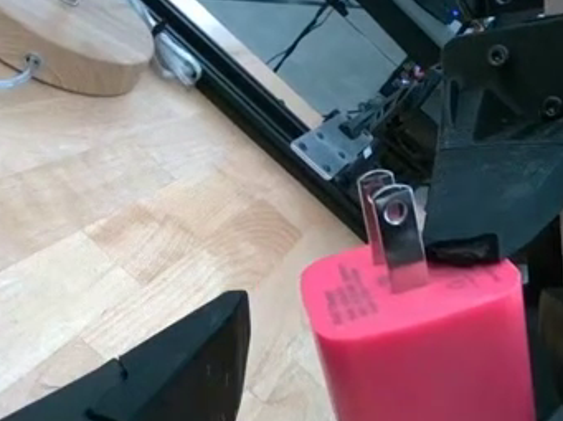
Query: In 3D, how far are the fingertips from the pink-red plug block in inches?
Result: 1.1
